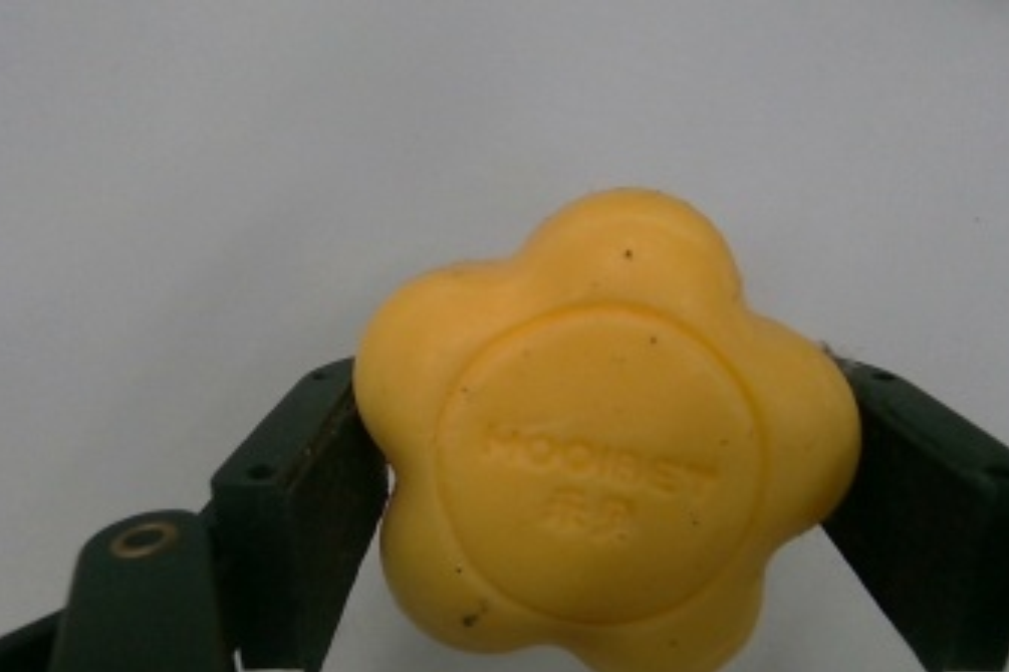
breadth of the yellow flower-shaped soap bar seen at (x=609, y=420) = 5.3 centimeters
